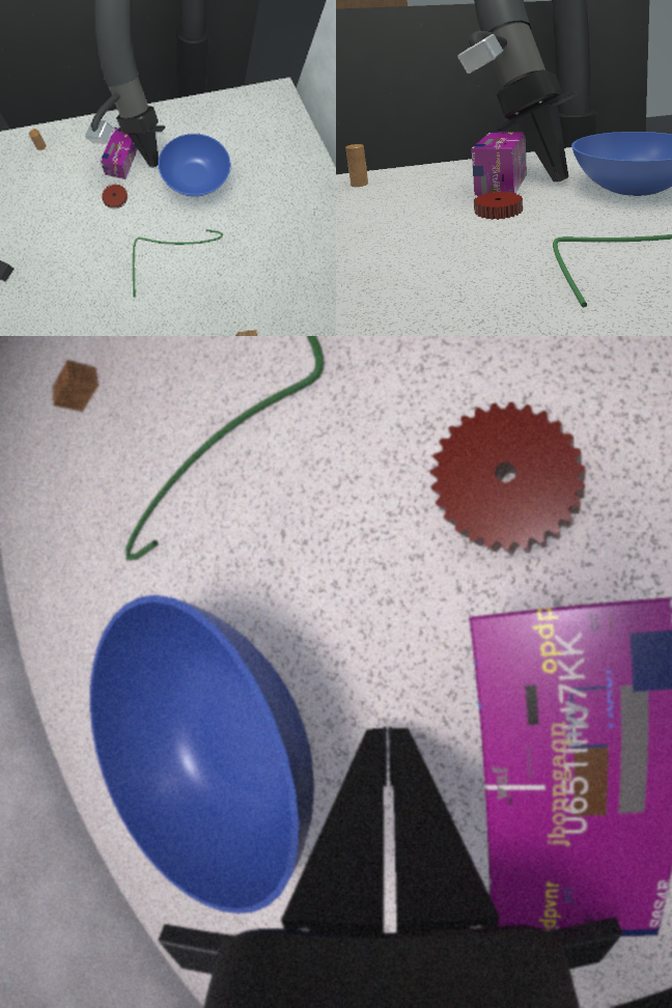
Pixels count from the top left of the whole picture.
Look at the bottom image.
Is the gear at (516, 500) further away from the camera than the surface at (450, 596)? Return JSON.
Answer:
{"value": false}
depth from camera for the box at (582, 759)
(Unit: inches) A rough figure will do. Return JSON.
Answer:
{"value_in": 3}
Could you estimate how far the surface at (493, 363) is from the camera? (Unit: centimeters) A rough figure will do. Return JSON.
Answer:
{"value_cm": 13}
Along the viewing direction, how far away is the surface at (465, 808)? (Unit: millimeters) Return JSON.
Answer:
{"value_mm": 160}
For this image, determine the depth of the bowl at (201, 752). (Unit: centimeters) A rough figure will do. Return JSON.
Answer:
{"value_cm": 23}
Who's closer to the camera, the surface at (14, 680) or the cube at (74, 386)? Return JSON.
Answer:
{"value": "cube at (74, 386)"}
